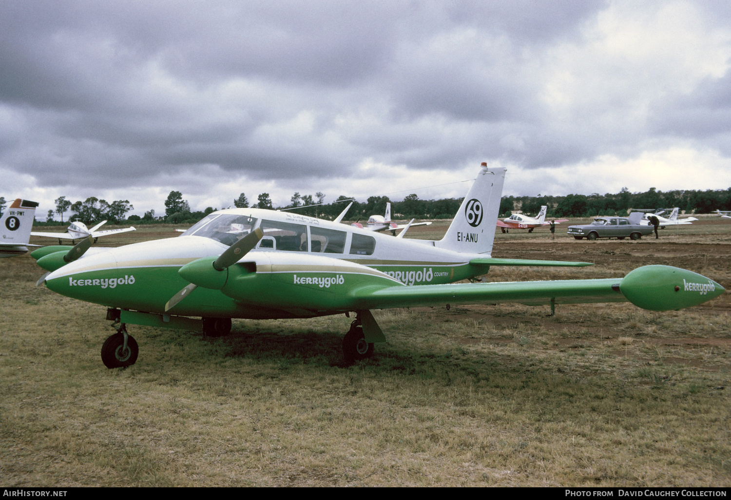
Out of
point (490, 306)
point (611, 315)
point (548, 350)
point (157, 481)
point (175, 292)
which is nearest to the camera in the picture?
point (157, 481)

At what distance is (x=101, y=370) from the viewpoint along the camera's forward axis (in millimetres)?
6582

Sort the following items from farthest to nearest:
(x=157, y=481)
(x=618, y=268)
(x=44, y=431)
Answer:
1. (x=618, y=268)
2. (x=44, y=431)
3. (x=157, y=481)

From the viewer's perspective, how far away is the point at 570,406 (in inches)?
206

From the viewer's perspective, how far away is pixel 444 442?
169 inches

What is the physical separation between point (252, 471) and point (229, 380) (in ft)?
9.11

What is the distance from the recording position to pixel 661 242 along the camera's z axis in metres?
29.5

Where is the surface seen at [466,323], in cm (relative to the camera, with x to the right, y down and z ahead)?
(232, 171, 1018)

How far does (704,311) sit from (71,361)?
13.4m

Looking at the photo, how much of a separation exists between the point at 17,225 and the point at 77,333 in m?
16.5

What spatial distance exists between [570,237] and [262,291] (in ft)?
130

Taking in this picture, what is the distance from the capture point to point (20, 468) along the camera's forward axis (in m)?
3.72

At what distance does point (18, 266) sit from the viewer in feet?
72.6

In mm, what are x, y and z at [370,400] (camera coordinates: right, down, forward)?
(64, 1883, 5504)

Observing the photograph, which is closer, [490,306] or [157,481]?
[157,481]

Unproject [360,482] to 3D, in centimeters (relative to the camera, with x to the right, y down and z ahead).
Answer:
(-4, 186, 354)

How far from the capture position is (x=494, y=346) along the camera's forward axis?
8.23 meters

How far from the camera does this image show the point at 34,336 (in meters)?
8.69

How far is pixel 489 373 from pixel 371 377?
1774 millimetres

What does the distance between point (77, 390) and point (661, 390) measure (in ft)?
24.7

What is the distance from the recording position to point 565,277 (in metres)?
16.4

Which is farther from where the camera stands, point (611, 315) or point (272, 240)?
point (611, 315)

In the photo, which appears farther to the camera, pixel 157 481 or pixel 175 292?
pixel 175 292
